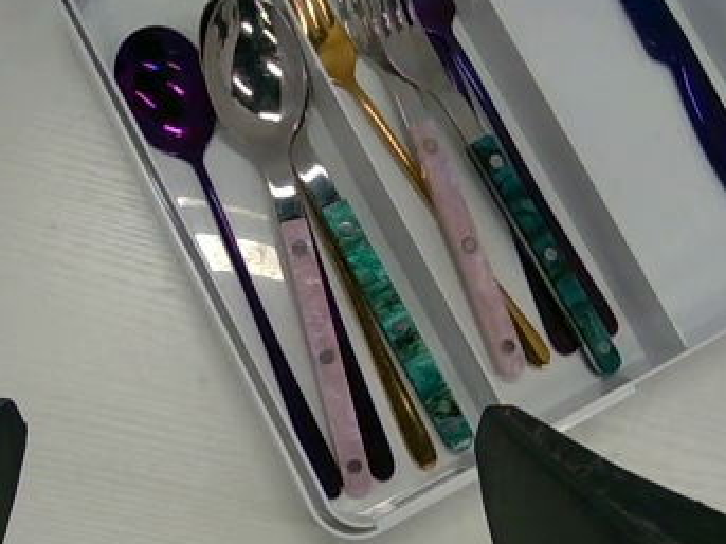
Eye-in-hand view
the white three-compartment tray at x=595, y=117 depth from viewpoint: 374 mm
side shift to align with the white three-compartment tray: 147 mm right
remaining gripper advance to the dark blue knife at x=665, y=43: 261 mm
